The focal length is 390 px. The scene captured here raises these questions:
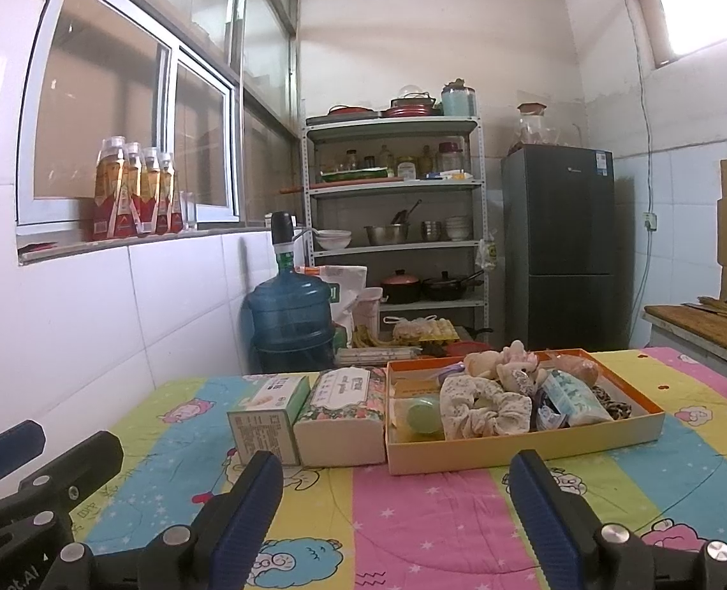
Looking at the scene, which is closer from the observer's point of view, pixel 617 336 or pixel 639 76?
pixel 639 76

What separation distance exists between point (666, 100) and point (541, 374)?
2.08 m

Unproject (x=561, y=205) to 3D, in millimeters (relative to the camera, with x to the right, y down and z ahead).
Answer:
(1058, -521, 1904)

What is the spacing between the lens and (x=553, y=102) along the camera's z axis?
2.31m

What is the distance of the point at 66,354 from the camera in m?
0.43

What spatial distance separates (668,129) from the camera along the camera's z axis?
4.823ft

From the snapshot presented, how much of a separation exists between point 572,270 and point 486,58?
1600 mm

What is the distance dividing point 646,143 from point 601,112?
55.8 centimetres

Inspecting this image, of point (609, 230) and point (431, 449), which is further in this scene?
point (609, 230)

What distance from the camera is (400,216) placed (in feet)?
8.03

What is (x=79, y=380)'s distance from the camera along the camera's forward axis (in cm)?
45.2

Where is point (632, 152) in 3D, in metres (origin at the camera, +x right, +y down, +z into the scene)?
(1.571, -0.931, 1.842)

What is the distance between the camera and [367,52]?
2331mm

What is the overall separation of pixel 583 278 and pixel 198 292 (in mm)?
1969

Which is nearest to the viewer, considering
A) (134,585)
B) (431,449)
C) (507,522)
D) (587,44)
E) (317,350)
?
(134,585)

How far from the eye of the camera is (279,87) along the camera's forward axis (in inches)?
86.22

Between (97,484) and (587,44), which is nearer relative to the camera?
(97,484)

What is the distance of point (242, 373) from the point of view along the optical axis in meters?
1.12

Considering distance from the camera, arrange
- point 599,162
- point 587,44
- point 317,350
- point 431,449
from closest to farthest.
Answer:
point 431,449 → point 317,350 → point 599,162 → point 587,44

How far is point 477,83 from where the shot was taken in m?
2.32

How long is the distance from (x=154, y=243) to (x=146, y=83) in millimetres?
475

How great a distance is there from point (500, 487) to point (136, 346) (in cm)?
62.6

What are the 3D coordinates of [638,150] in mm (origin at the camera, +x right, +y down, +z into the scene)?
(1571, -925, 1776)
